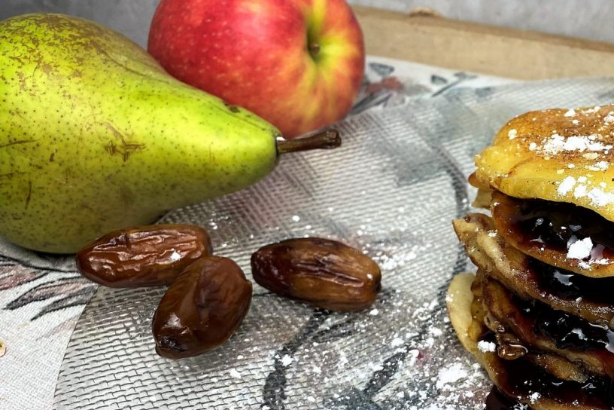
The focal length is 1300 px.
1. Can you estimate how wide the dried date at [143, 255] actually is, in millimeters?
16
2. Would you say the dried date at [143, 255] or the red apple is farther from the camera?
red apple
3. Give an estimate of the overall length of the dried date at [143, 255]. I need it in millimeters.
38
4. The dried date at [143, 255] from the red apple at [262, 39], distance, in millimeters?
103
